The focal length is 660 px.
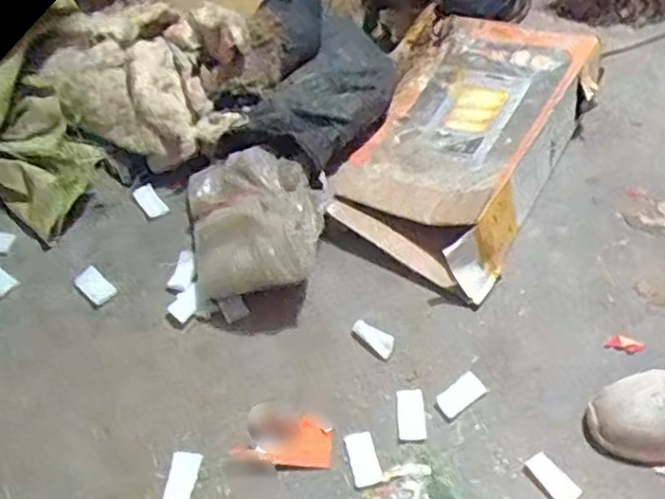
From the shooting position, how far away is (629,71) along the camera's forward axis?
1.341 metres

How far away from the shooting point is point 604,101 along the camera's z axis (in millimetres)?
1252

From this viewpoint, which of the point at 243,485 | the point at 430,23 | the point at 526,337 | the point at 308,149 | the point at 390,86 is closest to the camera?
the point at 243,485

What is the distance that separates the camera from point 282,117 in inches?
41.94

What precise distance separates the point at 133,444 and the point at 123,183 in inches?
17.28

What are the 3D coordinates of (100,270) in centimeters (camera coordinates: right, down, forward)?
(-36.6, 3.4, 104.2)

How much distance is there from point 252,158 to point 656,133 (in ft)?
2.529

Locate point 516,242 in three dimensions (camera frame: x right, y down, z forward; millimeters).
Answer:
(300, -12, 1063)

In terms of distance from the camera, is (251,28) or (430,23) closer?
(251,28)

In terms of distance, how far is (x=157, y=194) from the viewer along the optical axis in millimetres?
1117

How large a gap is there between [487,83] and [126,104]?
64.7 centimetres

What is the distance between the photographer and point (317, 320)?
0.996 meters

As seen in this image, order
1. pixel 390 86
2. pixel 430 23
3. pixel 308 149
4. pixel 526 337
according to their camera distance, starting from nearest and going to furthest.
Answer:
pixel 526 337 → pixel 308 149 → pixel 390 86 → pixel 430 23

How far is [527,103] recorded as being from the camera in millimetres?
1147

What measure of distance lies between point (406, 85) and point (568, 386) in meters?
0.640

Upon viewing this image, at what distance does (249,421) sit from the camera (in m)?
0.907

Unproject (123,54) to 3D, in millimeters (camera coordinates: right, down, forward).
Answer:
(-354, -330, 1118)

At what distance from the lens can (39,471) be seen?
2.844 feet

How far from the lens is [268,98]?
3.833 ft

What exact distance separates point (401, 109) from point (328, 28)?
8.15 inches

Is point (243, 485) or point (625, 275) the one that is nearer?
point (243, 485)

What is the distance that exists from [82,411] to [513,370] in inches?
23.63

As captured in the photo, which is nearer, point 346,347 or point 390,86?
point 346,347
